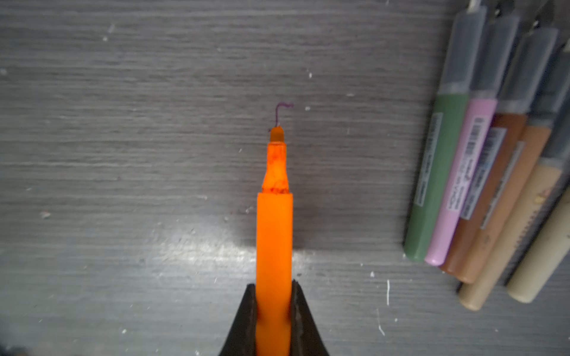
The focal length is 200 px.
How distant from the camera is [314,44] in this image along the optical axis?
94 millimetres

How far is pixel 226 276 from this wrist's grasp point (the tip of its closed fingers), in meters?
0.039

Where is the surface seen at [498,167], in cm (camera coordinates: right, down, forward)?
(10.7, -0.6, 9.4)

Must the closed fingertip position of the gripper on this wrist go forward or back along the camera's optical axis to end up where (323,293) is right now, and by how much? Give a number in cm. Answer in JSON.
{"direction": "forward", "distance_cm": 2.8}

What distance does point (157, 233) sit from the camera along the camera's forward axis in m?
0.116

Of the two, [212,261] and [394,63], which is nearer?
[394,63]

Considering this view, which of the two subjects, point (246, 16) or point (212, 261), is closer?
point (246, 16)

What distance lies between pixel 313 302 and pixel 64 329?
165mm

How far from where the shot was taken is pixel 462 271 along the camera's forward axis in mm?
108

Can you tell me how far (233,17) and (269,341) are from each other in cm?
12.5

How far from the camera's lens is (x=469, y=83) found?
0.287 feet

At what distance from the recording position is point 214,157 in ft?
0.348

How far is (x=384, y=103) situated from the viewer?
99 mm

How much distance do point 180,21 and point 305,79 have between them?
6.3 cm

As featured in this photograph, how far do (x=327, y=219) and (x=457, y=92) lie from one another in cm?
8.1

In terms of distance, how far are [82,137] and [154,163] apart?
39 millimetres

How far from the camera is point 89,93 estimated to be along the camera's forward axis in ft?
0.328

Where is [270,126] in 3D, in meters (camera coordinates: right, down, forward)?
(-0.001, -0.025, 0.102)

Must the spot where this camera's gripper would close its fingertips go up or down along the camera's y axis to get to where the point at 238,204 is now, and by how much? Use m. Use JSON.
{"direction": "up", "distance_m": 0.037}

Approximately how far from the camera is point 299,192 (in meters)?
0.109

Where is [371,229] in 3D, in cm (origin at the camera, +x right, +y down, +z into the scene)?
(5.6, 2.7, 11.3)

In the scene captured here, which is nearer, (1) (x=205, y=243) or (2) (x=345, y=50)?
(2) (x=345, y=50)

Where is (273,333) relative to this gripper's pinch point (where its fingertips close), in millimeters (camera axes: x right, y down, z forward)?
(1, -1, -26)

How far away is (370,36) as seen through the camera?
0.093 metres

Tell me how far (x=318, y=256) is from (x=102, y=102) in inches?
5.44
